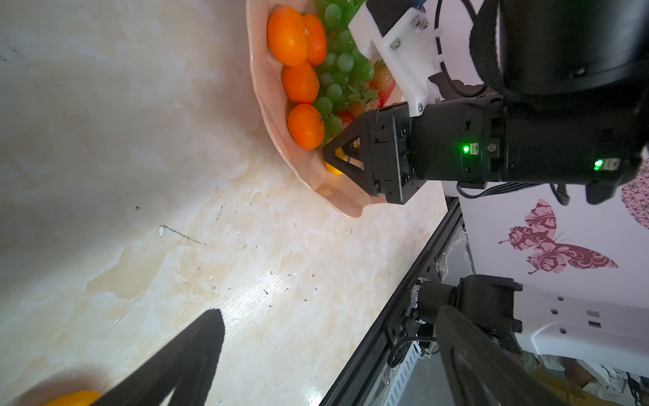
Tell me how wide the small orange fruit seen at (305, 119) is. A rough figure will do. Approx. 35mm
